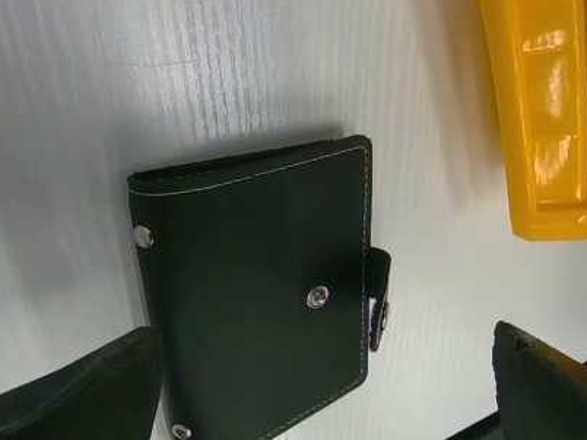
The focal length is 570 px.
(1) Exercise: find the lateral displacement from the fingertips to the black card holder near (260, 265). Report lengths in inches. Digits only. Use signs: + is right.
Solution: -0.8
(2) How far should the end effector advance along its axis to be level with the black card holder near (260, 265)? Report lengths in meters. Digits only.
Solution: 0.033
